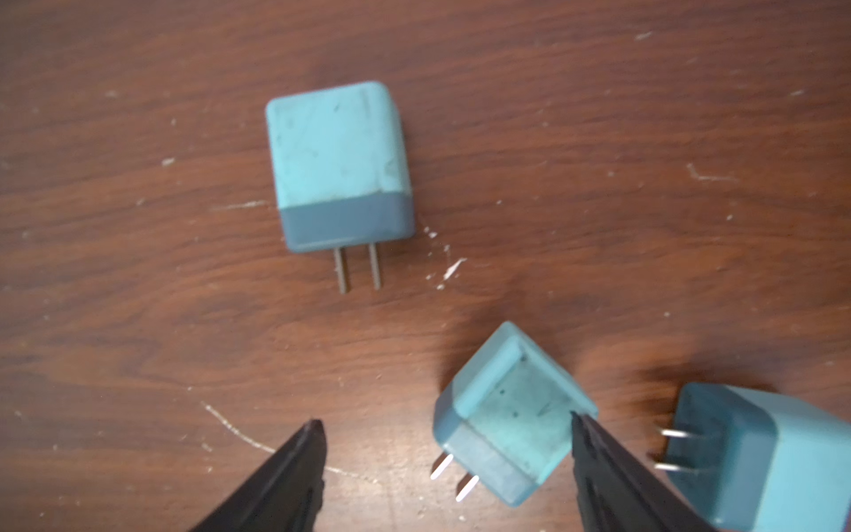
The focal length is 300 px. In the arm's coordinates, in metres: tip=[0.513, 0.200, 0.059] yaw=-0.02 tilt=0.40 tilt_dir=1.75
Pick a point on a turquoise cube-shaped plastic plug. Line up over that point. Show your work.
Turquoise cube-shaped plastic plug: pixel (510, 414)
Spot straight below the gripper: (448, 425)
Gap right in the image ≈ 0.021 m
Gap up in the image ≈ 0.004 m
Image right, in the arm's axes = (cos(yaw), sin(yaw)) = (cos(-0.02), sin(-0.02)) = (1.000, -0.020)
Image up, in the arm's axes = (-sin(yaw), cos(yaw)) = (0.020, 1.000)
Move = gap right * image right + gap up * image up = 0.021 * (1.000, -0.020) + 0.004 * (0.020, 1.000) = (0.021, 0.004) m
Goal = tip + move = (0.513, 0.200) + (0.021, 0.004) = (0.534, 0.204) m
Length of the move = sqrt(0.021^2 + 0.004^2) = 0.021 m
Lined up to begin with (within 0.02 m)? 0.021 >= 0.02, so no
